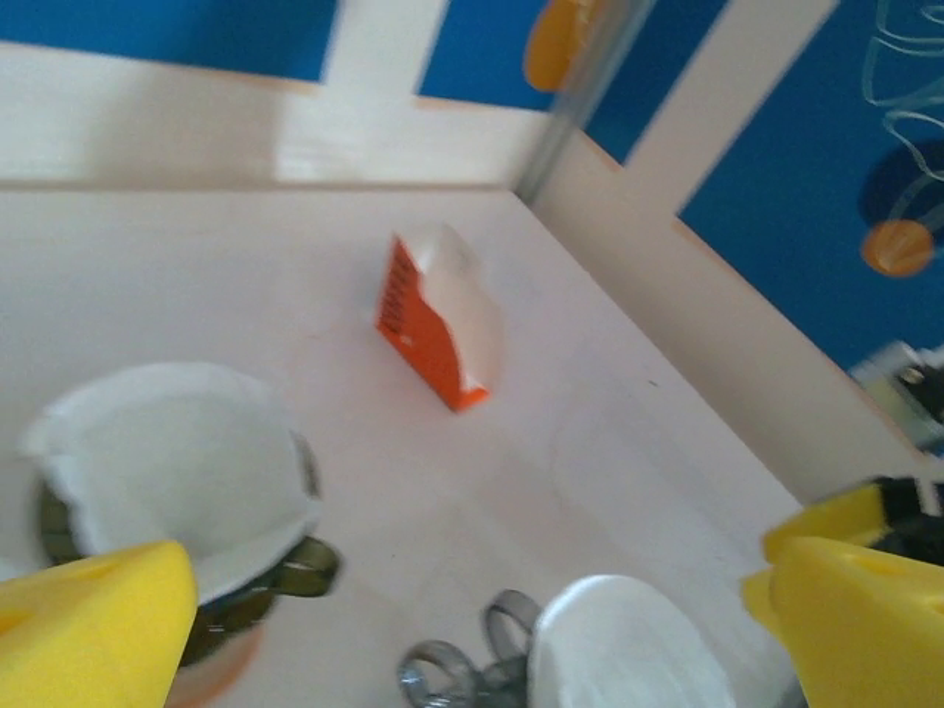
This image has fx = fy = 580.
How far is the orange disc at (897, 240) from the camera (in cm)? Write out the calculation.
Real size ≈ 6.0 cm
Opposite edges: (897, 220), (897, 276)
Size in the image = 276 - 220 = 56 px
Distance from the camera = focal length · real size / size in the image = 580 · 6.0 / 56 = 62.1 cm
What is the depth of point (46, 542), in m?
0.211
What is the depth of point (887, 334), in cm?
64.2
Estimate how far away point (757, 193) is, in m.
0.719
